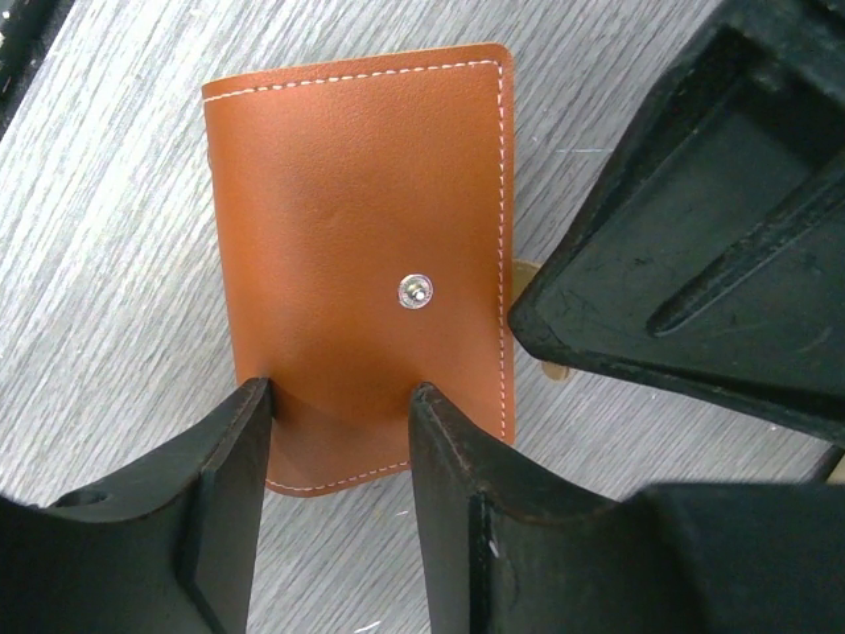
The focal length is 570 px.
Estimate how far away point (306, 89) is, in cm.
12.1
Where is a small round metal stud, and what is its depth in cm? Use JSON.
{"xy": [415, 289], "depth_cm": 13.6}
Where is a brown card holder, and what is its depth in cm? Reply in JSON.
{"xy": [361, 145], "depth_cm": 12.4}
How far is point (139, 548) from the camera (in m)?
0.054
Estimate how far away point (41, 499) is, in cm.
17.8
